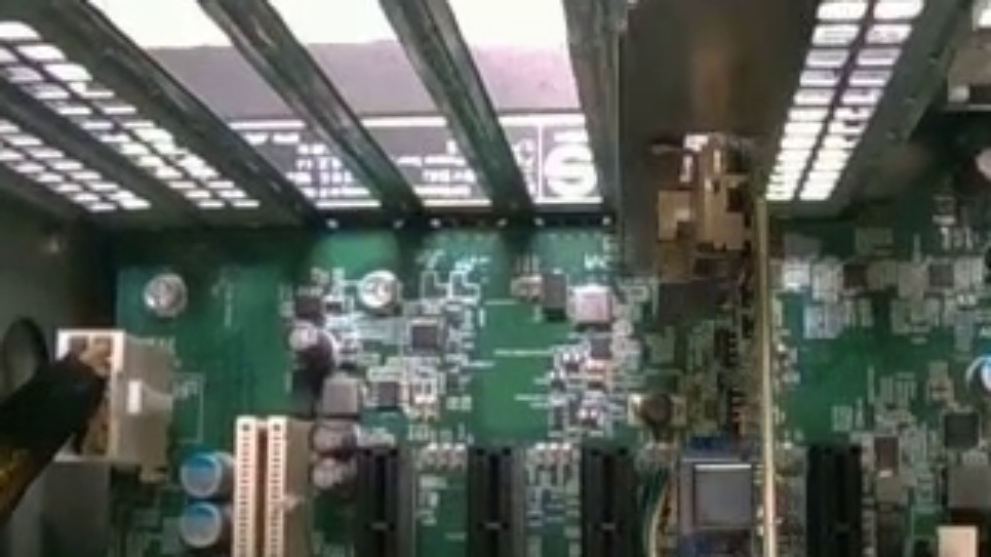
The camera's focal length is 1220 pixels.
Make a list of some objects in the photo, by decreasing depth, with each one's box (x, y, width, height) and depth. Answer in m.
- blue silver capacitor: [179, 449, 55, 53]; 0.223 m
- blue silver capacitor: [175, 502, 56, 52]; 0.222 m

